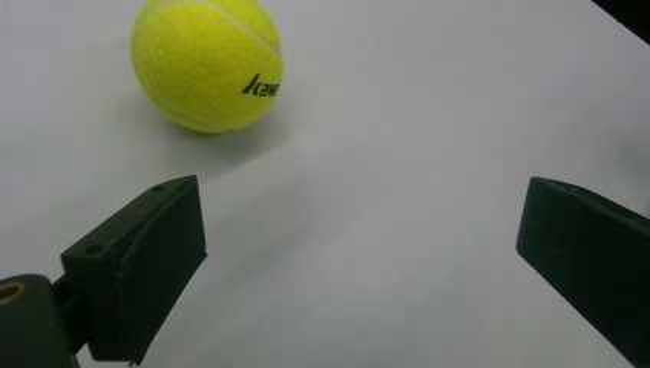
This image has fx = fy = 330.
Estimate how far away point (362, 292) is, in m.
0.160
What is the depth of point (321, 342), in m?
0.145
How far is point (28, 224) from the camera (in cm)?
13.7
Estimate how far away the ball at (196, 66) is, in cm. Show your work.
Physical span ≈ 6.1 cm
Edges: (134, 66), (282, 66)
Span in pixels = 282 − 134 = 148 px
Distance from the camera = focal length × physical span ÷ span in pixels = 330 × 6.1 ÷ 148 = 13.6 cm
